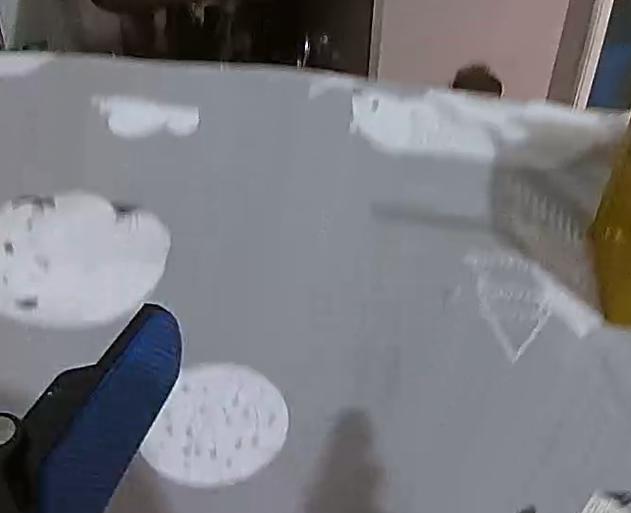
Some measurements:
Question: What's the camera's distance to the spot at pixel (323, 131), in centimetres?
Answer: That's 36.3 cm.

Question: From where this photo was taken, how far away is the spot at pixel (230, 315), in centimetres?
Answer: The spot at pixel (230, 315) sits about 26.6 cm away.

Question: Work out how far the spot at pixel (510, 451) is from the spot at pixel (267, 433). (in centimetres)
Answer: Somewhere around 9.6 cm.

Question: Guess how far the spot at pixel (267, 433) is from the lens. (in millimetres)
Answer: The spot at pixel (267, 433) sits about 225 mm away.

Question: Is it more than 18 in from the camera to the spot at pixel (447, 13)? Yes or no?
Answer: Yes.

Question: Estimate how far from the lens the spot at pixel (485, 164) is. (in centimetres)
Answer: Depth: 34.1 cm.

